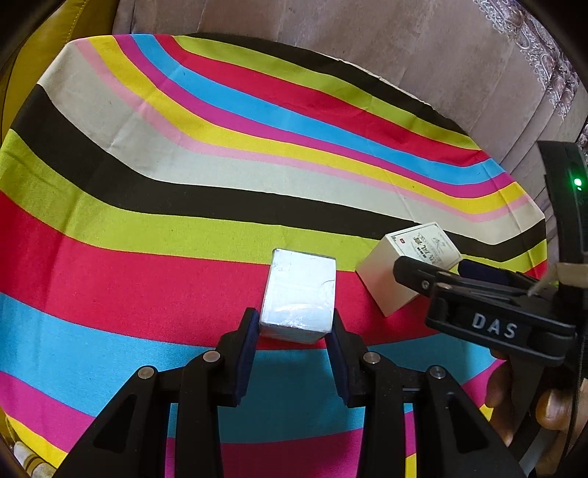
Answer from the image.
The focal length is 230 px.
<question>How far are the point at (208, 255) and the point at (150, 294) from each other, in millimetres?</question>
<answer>Roughly 54 mm.</answer>
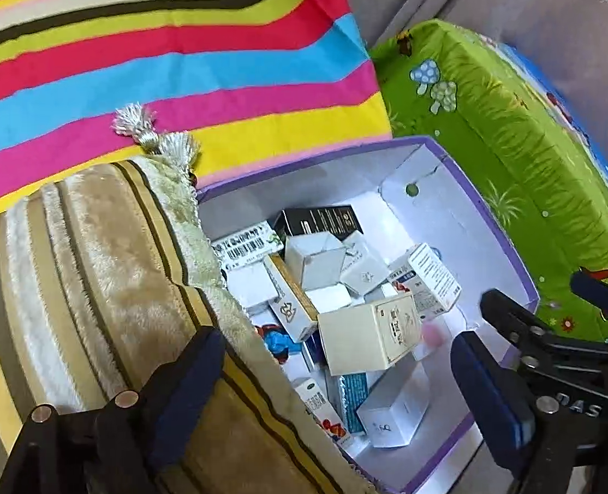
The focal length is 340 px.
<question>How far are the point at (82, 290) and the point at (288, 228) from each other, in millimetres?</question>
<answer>Roughly 227 mm.</answer>
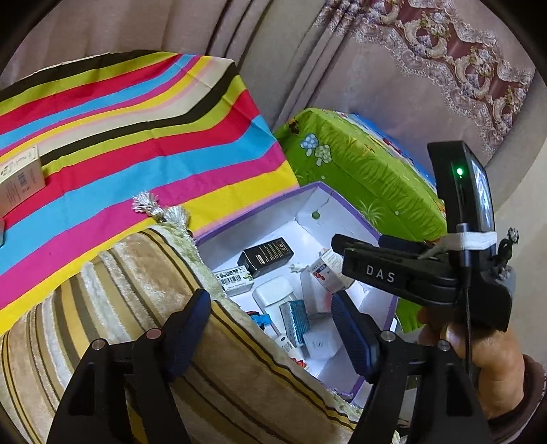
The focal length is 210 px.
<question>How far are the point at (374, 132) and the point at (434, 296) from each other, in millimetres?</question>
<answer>Roughly 861 mm.</answer>
